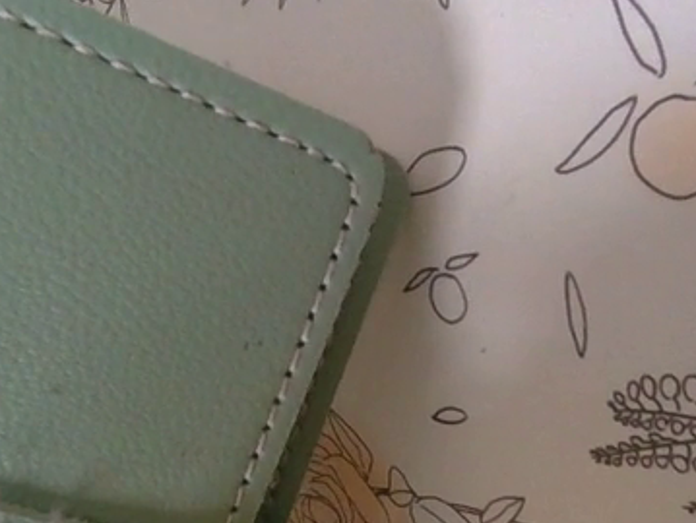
is the stitched cover at (6, 256) closer than 3 centimeters to the camera
Options: No | Yes
No
Estimate depth: pixel (251, 415).
Options: 4 centimeters | 1 centimeter | 7 centimeters | 2 centimeters
7 centimeters
What's the depth to pixel (623, 266)?
Options: 11 centimeters | 7 centimeters
7 centimeters
Work out how far pixel (532, 231) is from the stitched cover at (6, 256).
Options: 2 centimeters | 1 centimeter | 5 centimeters | 11 centimeters
5 centimeters
Estimate depth: pixel (163, 200).
Options: 10 centimeters | 7 centimeters
7 centimeters
